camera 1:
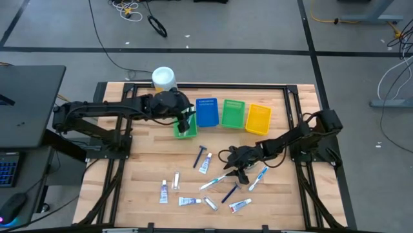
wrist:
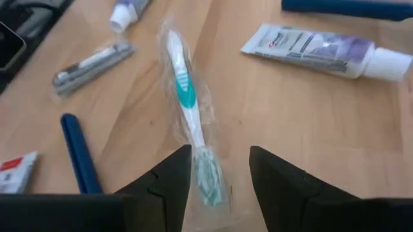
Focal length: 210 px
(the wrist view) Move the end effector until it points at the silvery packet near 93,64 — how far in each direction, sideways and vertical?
Move the gripper 11.1 cm left and 3.4 cm up.
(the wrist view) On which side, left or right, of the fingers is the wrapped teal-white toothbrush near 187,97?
Easy: left.
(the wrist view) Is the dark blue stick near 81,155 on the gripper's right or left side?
Left, I think.
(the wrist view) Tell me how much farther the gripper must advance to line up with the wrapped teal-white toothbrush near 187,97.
4.9 cm in the pointing direction.
